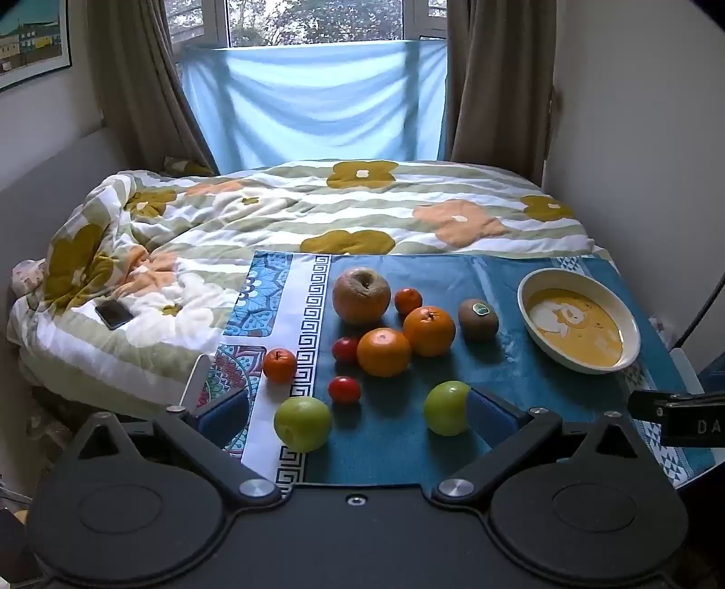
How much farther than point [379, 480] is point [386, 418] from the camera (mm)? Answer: ~49 millimetres
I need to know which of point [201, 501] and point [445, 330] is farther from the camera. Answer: Point [445, 330]
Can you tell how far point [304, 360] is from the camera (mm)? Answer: ~390 millimetres
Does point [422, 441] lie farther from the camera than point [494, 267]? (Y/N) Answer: N
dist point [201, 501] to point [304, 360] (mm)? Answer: ~339 millimetres
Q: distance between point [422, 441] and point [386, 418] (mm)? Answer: ~45 millimetres
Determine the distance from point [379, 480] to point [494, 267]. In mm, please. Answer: ~380 millimetres
